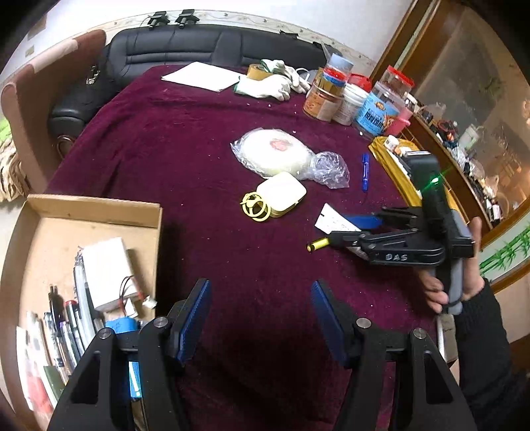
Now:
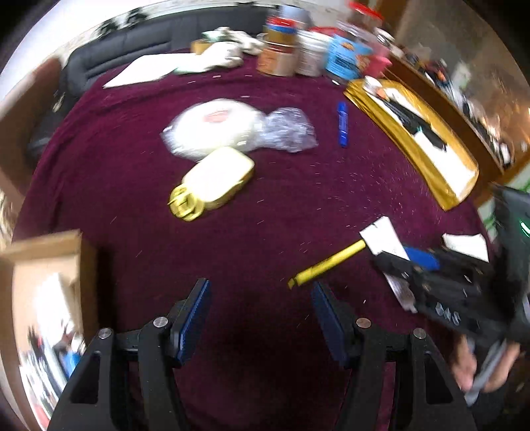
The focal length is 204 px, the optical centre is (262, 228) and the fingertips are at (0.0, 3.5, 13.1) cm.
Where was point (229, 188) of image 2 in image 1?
[290, 205]
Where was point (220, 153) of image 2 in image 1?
[283, 176]
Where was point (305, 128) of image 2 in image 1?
[342, 171]
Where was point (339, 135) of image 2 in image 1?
[362, 182]
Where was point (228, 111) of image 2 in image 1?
[288, 143]
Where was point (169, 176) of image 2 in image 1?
[237, 182]
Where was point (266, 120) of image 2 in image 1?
[315, 158]
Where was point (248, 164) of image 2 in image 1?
[303, 190]
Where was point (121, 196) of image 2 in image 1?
[188, 187]
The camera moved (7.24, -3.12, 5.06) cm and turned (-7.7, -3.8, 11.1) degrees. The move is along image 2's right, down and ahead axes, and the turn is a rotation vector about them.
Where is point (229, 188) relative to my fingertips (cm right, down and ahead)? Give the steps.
Match in image 1: (290, 205)
Lens distortion: small
Corrected for the turn = (290, 205) rotated by (7.7, 3.8, -11.1) degrees = (297, 170)
Disparity in x = 297 - 229 = 68 px
Pixels from centre = 297 - 262 = 35 px
Depth = (focal length * move right - pixels from centre * move ahead) / disparity = (204 * 7.24 - 35 * 5.06) / 68 = (1476.96 - 177.1) / 68 = 1299.86 / 68 = 19.1 cm
Right of the camera = (x - centre x) * depth / focal length = (229 - 262) * 19.1 / 204 = -3.1 cm
Down from the camera = (y - centre y) * depth / focal length = (188 - 228) * 19.1 / 204 = -3.7 cm
From the fingertips = (right, down, depth) - fingertips = (-3.1, -3.7, 19.1) - (0.0, 3.5, 13.1) = (-3.1, -7.2, 6.0) cm
Between the fingers? no
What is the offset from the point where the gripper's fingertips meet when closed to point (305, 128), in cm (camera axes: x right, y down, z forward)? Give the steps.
Match in image 1: (342, 171)
Lens distortion: too large to triangulate
Depth ≈ 22.1 cm
Right of the camera ≈ 5.2 cm
Down from the camera ≈ -12.1 cm
From the fingertips = (right, down, depth) - fingertips = (5.2, -12.1, 22.1) - (0.0, 3.5, 13.1) = (5.2, -15.6, 9.0) cm
Between the fingers? no
